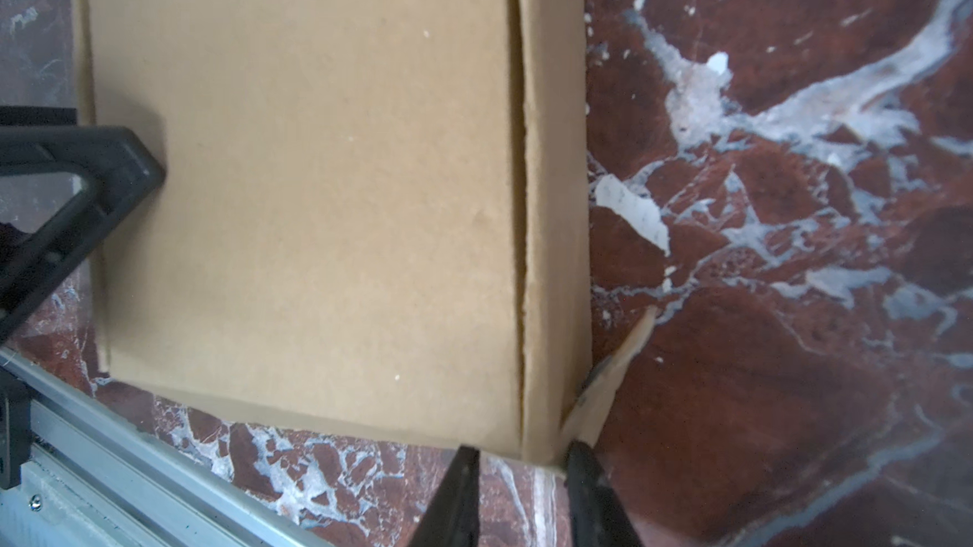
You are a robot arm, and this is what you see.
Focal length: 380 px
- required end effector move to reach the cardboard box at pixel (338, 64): 0.04 metres left, 0.08 metres up and 0.03 metres forward.
